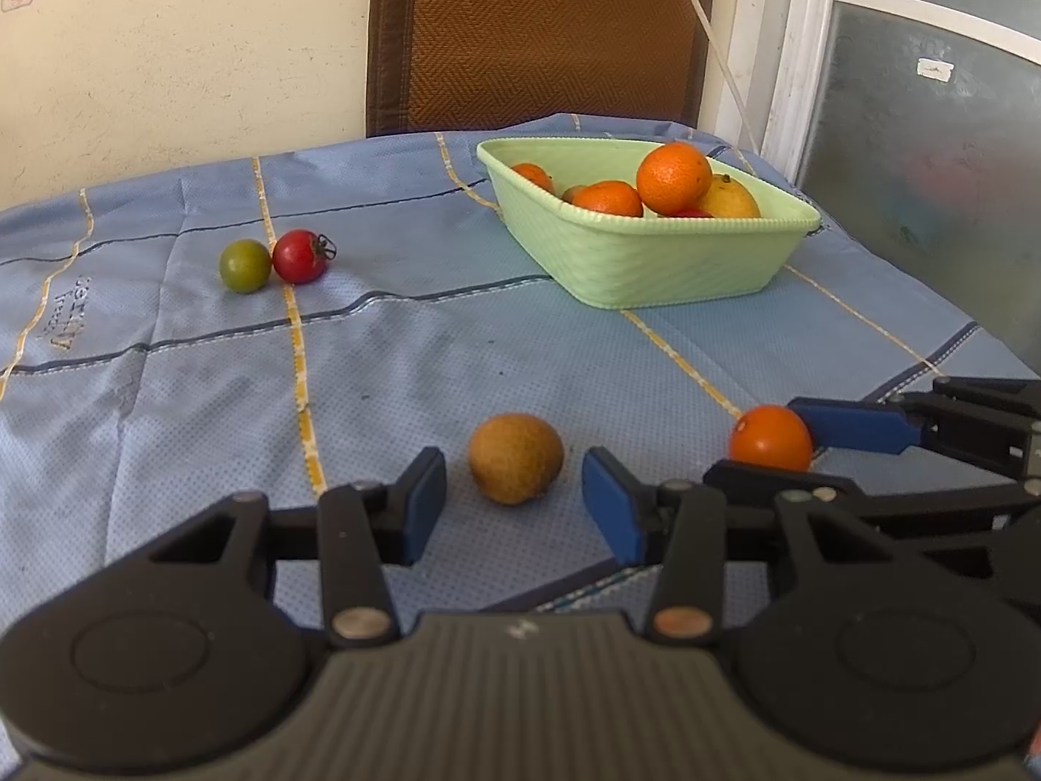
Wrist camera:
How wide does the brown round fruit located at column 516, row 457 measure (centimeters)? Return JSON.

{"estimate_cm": 2.8}

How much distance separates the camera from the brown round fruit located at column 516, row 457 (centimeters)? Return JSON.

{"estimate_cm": 15.1}

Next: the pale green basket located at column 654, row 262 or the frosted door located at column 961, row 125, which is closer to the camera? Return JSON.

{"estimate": "pale green basket"}

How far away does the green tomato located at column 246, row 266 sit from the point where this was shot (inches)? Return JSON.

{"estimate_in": 9.5}

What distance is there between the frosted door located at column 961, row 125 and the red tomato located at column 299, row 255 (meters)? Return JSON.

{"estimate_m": 0.562}

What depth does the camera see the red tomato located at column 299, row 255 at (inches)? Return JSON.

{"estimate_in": 9.9}

